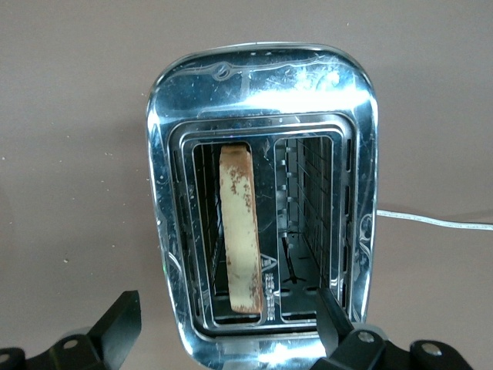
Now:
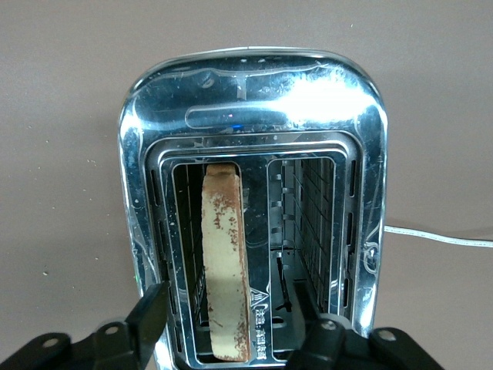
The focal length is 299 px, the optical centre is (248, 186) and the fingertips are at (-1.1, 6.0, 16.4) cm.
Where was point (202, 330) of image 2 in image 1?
[216, 299]
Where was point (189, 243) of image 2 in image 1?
[205, 218]
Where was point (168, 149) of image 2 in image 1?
[188, 132]
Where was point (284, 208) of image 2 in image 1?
[288, 191]
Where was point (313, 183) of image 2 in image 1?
[315, 166]
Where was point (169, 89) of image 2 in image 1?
[190, 79]
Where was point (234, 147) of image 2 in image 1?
[245, 129]
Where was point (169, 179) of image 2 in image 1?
[189, 157]
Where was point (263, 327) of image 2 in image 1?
[272, 291]
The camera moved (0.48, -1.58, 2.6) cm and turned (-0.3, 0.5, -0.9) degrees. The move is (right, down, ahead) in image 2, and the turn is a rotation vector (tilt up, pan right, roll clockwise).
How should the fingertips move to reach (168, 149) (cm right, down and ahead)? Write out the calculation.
In image 1: (188, 132)
Lens distortion: small
Corrected for the turn = (188, 132) rotated by (0.3, -0.5, 0.9) degrees = (186, 129)
Shift in y = 129 - 149 = -20 px
Pixels from centre = 129 - 186 = -57 px
Depth = (focal length × move down - pixels from centre × move ahead) / shift = (299 × (-1.58) - (-57) × 2.6) / (-20) = (-472.42 - (-148.2)) / (-20) = -324.22 / (-20) = 16.2 cm
Right of the camera = (x - centre x) × depth / focal length = (168 - 248) × 16.2 / 299 = -4.3 cm
Down from the camera = (y - centre y) × depth / focal length = (149 - 186) × 16.2 / 299 = -2.0 cm
From the fingertips = (right, down, depth) - fingertips = (-4.3, -2.0, 16.2) - (-1.1, 6.0, 16.4) = (-3.2, -8.0, -0.2) cm
Between the fingers? no
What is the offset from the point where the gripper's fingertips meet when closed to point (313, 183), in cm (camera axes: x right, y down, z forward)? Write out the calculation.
In image 1: (315, 166)
Lens distortion: small
Corrected for the turn = (315, 166) rotated by (0.3, -0.5, 0.9) degrees = (313, 165)
Shift in y = 165 - 183 = -18 px
Pixels from centre = 165 - 186 = -21 px
Depth = (focal length × move down - pixels from centre × move ahead) / shift = (299 × (-1.58) - (-21) × 2.6) / (-18) = (-472.42 - (-54.6)) / (-18) = -417.82 / (-18) = 23.2 cm
Right of the camera = (x - centre x) × depth / focal length = (313 - 248) × 23.2 / 299 = 5.0 cm
Down from the camera = (y - centre y) × depth / focal length = (183 - 186) × 23.2 / 299 = -0.2 cm
From the fingertips = (right, down, depth) - fingertips = (5.0, -0.2, 23.2) - (-1.1, 6.0, 16.4) = (6.1, -6.2, 6.8) cm
Between the fingers? no
